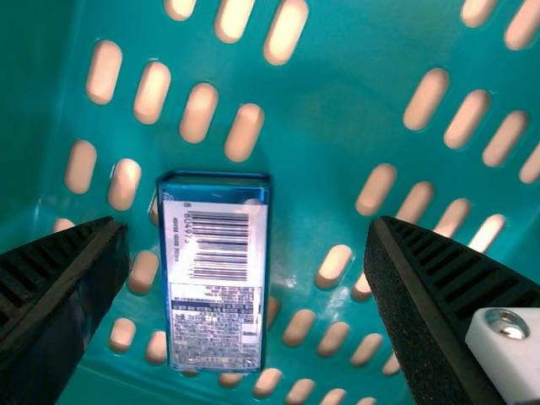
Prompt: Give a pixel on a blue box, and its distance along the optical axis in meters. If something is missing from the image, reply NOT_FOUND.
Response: (217, 274), 0.119 meters

